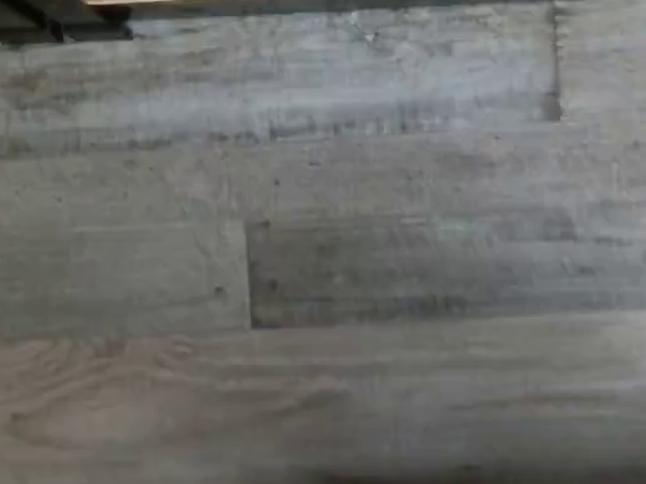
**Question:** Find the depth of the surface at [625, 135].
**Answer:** 552 mm

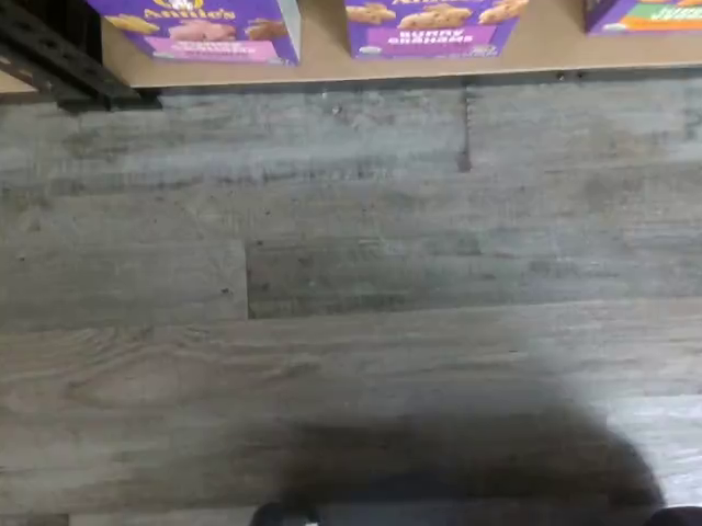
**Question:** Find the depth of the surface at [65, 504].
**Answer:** 702 mm

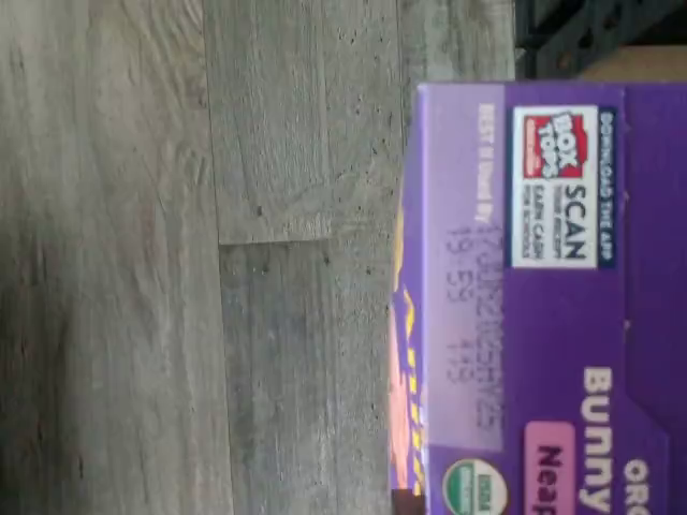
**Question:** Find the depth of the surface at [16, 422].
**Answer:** 482 mm

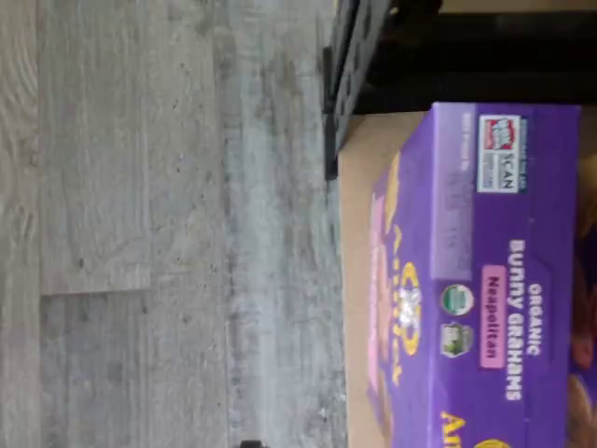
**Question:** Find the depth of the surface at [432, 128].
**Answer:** 185 mm

